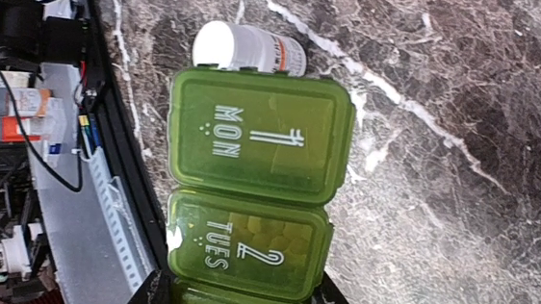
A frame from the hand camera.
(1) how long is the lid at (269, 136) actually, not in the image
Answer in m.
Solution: 0.041 m.
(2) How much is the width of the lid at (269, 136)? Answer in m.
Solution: 0.027 m.
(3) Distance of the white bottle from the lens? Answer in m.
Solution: 0.146 m.
